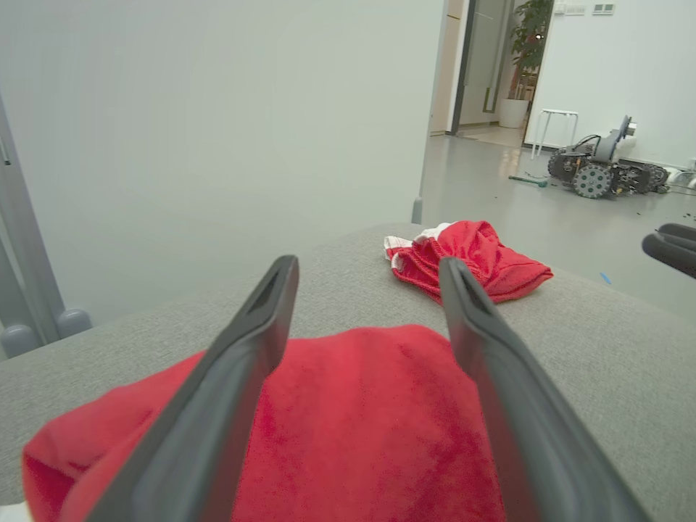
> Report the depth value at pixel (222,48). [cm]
About 57.6 cm.
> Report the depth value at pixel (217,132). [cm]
About 62.0 cm.
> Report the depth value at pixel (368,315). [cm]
About 34.5 cm.
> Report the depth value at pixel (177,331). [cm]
About 31.1 cm.
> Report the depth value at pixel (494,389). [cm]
About 7.1 cm.
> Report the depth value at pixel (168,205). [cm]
About 60.6 cm.
